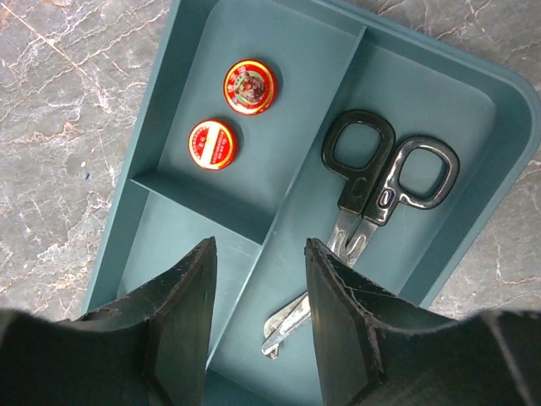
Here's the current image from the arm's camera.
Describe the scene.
A blue-grey tray with divided compartments sits on a grey, marble-patterned surface. One compartment holds two small round red and gold items, and another holds a pair of scissors with black handles. Two dark gripper fingers reach in from the bottom of the view.
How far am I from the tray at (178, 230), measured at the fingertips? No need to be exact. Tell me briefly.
Estimated at 0.08 m.
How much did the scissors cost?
The photo can't show that.
